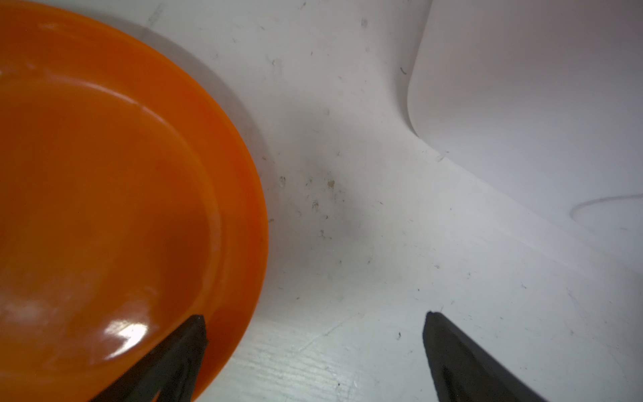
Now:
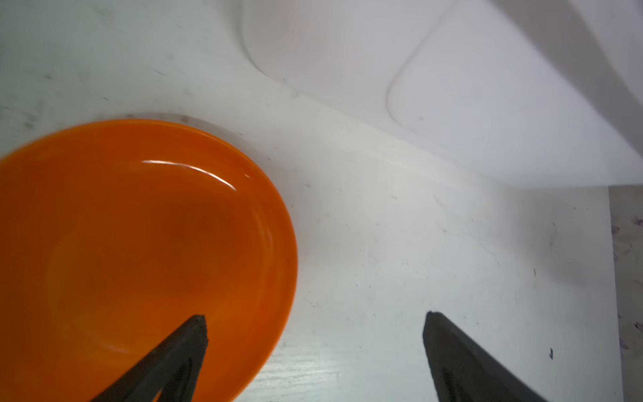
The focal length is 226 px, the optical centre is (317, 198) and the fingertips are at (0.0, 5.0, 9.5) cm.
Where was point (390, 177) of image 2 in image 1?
[524, 262]
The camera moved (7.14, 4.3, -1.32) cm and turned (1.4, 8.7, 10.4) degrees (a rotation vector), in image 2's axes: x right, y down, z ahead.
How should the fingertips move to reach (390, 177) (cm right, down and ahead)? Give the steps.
Match in image 1: (524, 262)
Lens distortion: small
With the camera's turn undone = (524, 262) rotated by (-1.4, -8.7, -10.4) degrees = (476, 229)
Shift in x = 476 - 390 = 86 px
Pixels from centre = 476 - 317 = 159 px
Depth = (focal length × move right - pixels from centre × move ahead) / shift = (226 × 7.14 - 159 × (-1.32)) / 86 = (1613.64 - (-209.88)) / 86 = 1823.52 / 86 = 21.2 cm
Right of the camera = (x - centre x) × depth / focal length = (390 - 317) × 21.2 / 226 = 6.8 cm
Down from the camera = (y - centre y) × depth / focal length = (177 - 198) × 21.2 / 226 = -2.0 cm
From the fingertips = (right, down, depth) - fingertips = (6.8, -2.0, 21.2) - (0.0, 5.0, 9.5) = (6.8, -7.0, 11.7) cm
Is that point where the fingertips would close? no
